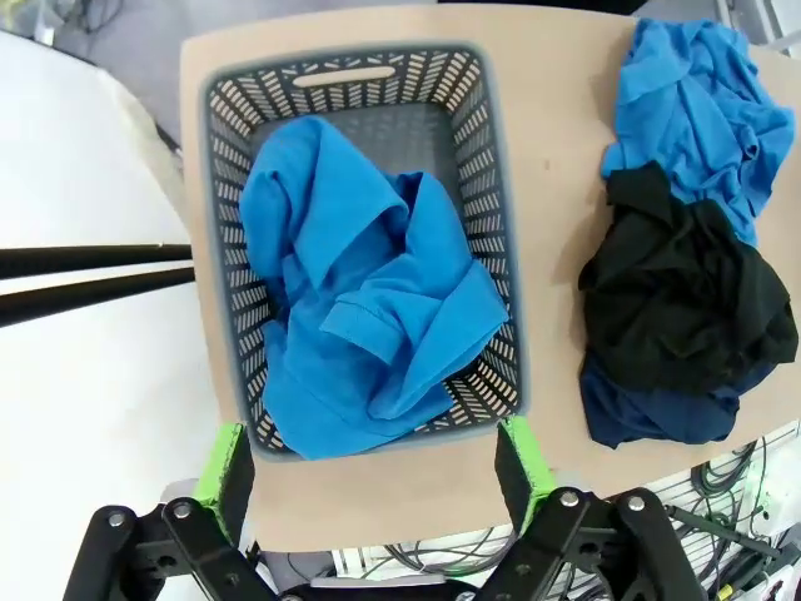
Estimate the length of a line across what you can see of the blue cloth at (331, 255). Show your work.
Actual span: about 24.6 cm
Edges: (270, 138), (420, 424)
Span in pixels = sqrt((420 - 270)^2 + (424 - 138)^2) = 323 px
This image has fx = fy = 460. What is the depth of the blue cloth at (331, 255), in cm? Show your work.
Depth = focal length * actual span / span in pixels = 460 * 24.6 / 323 = 35.0 cm
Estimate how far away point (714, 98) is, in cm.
41.1
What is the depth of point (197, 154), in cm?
41.2
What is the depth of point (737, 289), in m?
0.349
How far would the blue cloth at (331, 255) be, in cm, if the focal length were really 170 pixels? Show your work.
Depth = focal length * actual span / span in pixels = 170 * 24.6 / 323 = 12.9 cm
